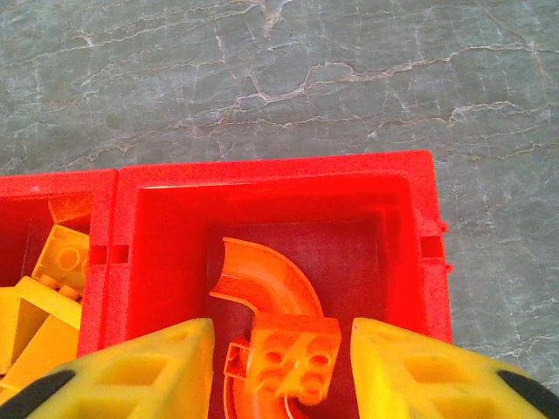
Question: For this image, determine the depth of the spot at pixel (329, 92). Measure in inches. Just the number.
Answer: 8.6

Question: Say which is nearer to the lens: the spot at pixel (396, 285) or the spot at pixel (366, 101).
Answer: spot at pixel (396, 285)

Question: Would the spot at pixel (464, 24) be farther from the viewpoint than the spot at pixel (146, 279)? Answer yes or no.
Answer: Yes

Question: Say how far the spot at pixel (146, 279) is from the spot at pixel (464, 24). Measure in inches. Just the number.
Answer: 9.4

